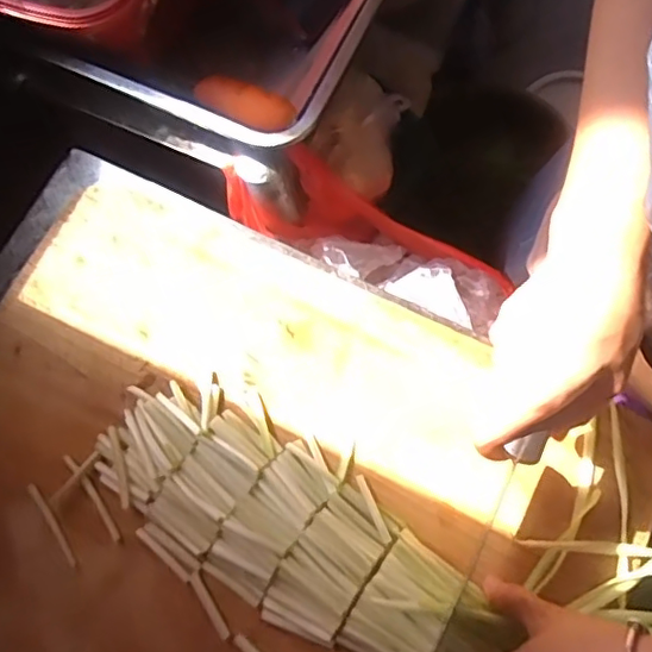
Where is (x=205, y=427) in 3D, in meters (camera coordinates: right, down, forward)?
(-0.081, 0.067, 0.479)

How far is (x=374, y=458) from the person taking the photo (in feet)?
1.558

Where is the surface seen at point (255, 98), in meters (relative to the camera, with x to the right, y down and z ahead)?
(-0.057, -0.189, 0.541)

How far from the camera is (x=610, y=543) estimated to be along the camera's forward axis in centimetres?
43.3

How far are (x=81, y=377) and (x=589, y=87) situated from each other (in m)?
0.398

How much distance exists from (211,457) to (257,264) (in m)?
0.147

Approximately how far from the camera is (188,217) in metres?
0.542

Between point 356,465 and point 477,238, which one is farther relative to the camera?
point 477,238

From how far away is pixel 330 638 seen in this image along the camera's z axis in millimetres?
444

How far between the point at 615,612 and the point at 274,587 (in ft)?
0.700

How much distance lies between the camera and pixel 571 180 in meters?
0.351

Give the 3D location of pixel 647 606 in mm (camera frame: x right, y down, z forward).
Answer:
(203, 173, 429)

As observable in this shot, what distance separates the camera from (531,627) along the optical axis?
0.398 metres

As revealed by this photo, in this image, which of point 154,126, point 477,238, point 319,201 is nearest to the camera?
point 154,126

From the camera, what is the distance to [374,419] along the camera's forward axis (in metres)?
0.483

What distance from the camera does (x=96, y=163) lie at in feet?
1.941

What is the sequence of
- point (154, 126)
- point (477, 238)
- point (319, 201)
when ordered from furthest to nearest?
point (477, 238), point (319, 201), point (154, 126)

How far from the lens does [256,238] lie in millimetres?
549

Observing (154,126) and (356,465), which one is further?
(154,126)

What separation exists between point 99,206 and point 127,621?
30.0cm

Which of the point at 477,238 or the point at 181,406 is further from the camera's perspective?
the point at 477,238

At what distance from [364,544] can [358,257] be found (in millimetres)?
271

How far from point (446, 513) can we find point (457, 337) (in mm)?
120
